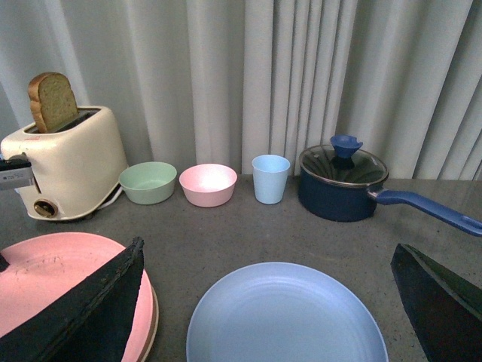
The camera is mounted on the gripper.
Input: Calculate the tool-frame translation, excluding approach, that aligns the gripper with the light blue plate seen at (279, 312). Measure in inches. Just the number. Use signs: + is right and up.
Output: [1.6, -10.5]
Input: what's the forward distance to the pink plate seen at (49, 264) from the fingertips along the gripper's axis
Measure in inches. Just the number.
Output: 8.9
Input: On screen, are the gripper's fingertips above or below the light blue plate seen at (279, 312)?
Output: above
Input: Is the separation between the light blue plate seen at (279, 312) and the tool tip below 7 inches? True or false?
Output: false
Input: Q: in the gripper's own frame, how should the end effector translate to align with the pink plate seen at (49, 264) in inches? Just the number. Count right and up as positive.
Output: [-10.9, -9.2]
